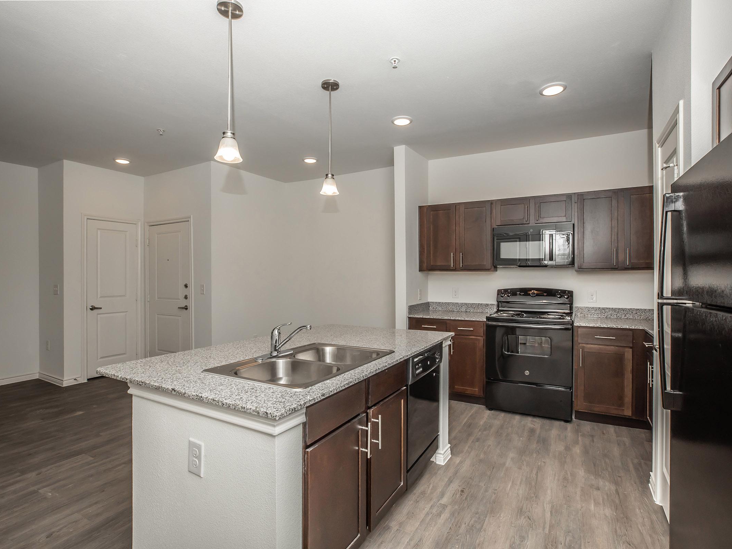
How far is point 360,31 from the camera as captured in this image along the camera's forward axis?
219 cm

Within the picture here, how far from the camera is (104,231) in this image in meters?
5.07

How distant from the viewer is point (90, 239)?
4.92 m

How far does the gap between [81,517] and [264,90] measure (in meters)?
2.83

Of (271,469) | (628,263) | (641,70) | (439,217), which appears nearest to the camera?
(271,469)

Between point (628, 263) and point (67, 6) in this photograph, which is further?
point (628, 263)

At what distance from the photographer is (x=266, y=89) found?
284 centimetres

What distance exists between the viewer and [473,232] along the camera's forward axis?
413cm

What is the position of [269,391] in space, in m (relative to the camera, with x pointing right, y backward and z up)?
(-0.36, -1.49, -0.44)

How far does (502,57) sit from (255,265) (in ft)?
12.8

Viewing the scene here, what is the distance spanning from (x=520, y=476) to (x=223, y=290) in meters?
3.73

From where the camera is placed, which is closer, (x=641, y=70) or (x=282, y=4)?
(x=282, y=4)

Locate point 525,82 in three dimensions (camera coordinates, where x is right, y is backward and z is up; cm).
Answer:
(110, -276, 133)

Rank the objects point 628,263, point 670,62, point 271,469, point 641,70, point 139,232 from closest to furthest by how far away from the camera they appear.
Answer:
point 271,469, point 670,62, point 641,70, point 628,263, point 139,232

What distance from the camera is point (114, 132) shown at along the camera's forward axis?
3711mm

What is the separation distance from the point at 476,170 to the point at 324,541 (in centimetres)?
392

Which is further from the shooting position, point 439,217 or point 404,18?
point 439,217

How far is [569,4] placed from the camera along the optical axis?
77.6 inches

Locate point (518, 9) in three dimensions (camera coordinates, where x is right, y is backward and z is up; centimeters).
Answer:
(77, -200, 133)

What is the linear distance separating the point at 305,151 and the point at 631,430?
4007 millimetres

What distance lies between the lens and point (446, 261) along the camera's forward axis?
4.27 metres

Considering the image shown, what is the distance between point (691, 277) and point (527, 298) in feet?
9.56

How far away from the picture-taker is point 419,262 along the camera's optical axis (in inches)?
174
